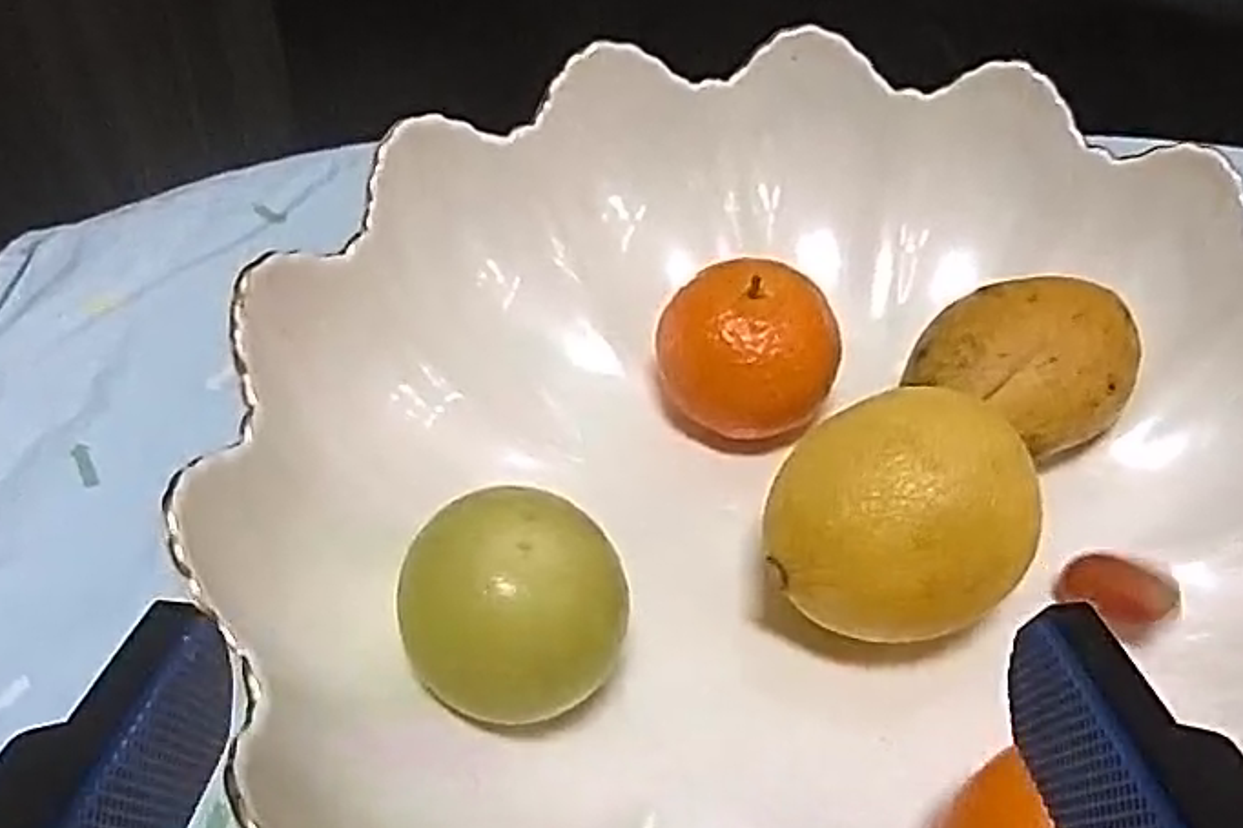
Query: Would a small pan to the right move the lemon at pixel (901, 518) closer to the edge of the picture?
Result: no
Query: If a loop walks image rows from top to bottom, which of the lemon or the large orange mandarin at pixel (748, 345) does it hit last?
Result: the lemon
